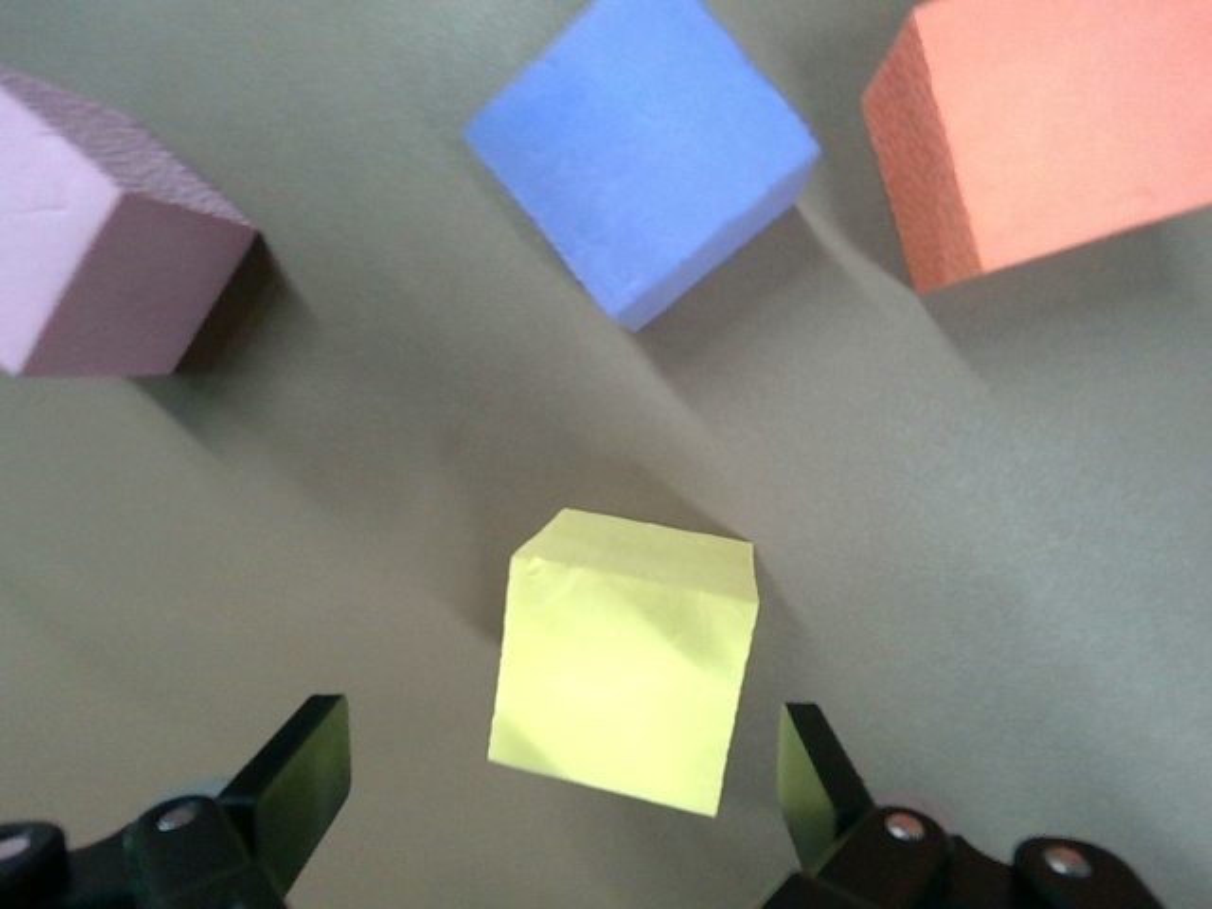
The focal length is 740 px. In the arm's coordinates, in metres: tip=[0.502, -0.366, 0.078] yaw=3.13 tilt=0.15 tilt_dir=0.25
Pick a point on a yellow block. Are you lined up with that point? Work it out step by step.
Yellow block: at (629, 614)
Going straight down, the gripper lands at: (587, 689)
Gap right in the picture ≈ 0.012 m
Gap up in the picture ≈ 0.021 m
Picture right, in the arm's axes = (cos(yaw), sin(yaw)) = (cos(3.13), sin(3.13)) = (-1.000, 0.012)
Picture up, in the arm's axes = (-sin(yaw), cos(yaw)) = (-0.012, -1.000)
Move = gap right · picture right + gap up · picture up = 0.012 · (-1.000, 0.012) + 0.021 · (-0.012, -1.000) = (-0.012, -0.021) m
New position = tip + move = (0.502, -0.366) + (-0.012, -0.021) = (0.490, -0.387) m
Distance to move = √((-0.012)² + (-0.021)²) = 0.024 m
Lined up (within 0.02 m)? 0.024 ≥ 0.02, so no
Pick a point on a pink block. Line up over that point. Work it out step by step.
Pink block: at (120, 247)
Going straight down, the gripper lands at: (587, 689)
Gap right in the picture ≈ -0.130 m
Gap up in the picture ≈ 0.118 m
Picture right, in the arm's axes = (cos(yaw), sin(yaw)) = (cos(3.13), sin(3.13)) = (-1.000, 0.012)
Picture up, in the arm's axes = (-sin(yaw), cos(yaw)) = (-0.012, -1.000)
Move = gap right · picture right + gap up · picture up = -0.130 · (-1.000, 0.012) + 0.118 · (-0.012, -1.000) = (0.129, -0.120) m
New position = tip + move = (0.502, -0.366) + (0.129, -0.120) = (0.631, -0.486) m
Distance to move = √(0.129² + (-0.120)²) = 0.176 m
Lined up before the move (within 0.02 m)? 0.176 ≥ 0.02, so no
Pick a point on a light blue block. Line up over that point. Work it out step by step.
Light blue block: at (641, 141)
Going straight down, the gripper lands at: (587, 689)
Gap right in the picture ≈ 0.016 m
Gap up in the picture ≈ 0.134 m
Picture right, in the arm's axes = (cos(yaw), sin(yaw)) = (cos(3.13), sin(3.13)) = (-1.000, 0.012)
Picture up, in the arm's axes = (-sin(yaw), cos(yaw)) = (-0.012, -1.000)
Move = gap right · picture right + gap up · picture up = 0.016 · (-1.000, 0.012) + 0.134 · (-0.012, -1.000) = (-0.018, -0.134) m
New position = tip + move = (0.502, -0.366) + (-0.018, -0.134) = (0.484, -0.500) m
Distance to move = √((-0.018)² + (-0.134)²) = 0.135 m
Lined up before the move (within 0.02 m)? 0.135 ≥ 0.02, so no
